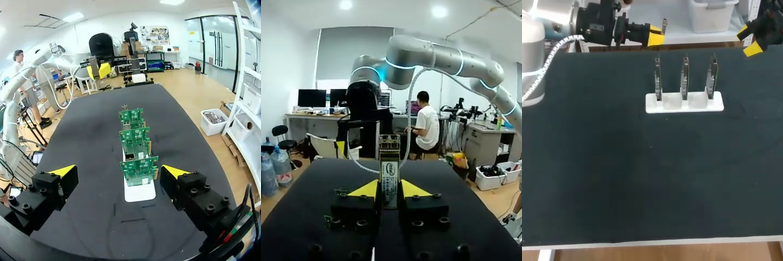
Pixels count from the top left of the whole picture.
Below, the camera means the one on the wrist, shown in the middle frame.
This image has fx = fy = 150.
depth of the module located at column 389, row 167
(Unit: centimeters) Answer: 11 centimeters.
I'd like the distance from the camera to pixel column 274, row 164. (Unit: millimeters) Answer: 1298 millimeters.
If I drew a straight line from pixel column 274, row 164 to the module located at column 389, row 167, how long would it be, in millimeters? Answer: 1827 millimeters.
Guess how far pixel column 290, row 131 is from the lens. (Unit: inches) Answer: 99 inches.
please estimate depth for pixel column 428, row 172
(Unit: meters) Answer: 0.65 meters.
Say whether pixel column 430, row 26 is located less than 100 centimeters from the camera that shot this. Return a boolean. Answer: False
